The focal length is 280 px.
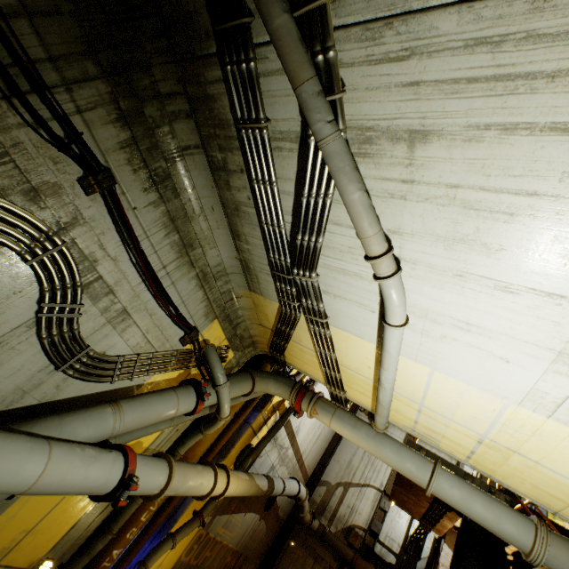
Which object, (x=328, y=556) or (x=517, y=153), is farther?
(x=328, y=556)

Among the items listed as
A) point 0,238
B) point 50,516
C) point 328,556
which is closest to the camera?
point 0,238

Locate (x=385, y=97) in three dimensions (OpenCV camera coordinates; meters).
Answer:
(0.83, -1.53, 2.33)

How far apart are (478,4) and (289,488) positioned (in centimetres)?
1126

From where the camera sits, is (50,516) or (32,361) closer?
(32,361)

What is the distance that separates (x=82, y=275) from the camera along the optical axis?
3688mm

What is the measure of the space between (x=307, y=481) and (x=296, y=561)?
312cm

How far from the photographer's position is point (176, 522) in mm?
6941

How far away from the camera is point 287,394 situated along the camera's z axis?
670 centimetres

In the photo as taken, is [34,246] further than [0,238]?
Yes

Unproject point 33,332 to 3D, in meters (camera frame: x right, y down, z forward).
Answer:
(-3.05, 0.58, 3.45)

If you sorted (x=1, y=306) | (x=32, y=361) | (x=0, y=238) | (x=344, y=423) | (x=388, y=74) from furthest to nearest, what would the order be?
(x=344, y=423) > (x=32, y=361) > (x=1, y=306) > (x=0, y=238) > (x=388, y=74)

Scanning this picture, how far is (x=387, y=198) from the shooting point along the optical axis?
2852mm

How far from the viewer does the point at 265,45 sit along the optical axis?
2664 millimetres

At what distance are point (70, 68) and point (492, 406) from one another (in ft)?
20.8

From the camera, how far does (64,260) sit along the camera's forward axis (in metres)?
3.43

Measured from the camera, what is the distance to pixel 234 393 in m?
5.93

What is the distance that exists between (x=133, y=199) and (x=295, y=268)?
244cm

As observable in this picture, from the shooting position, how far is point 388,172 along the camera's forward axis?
8.81 feet

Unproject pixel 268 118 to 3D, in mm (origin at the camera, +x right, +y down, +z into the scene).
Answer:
(-180, -1819, 3121)

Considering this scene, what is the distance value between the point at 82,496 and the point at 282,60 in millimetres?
6680

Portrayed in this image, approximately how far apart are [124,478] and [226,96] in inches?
190

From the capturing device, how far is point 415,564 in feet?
39.4
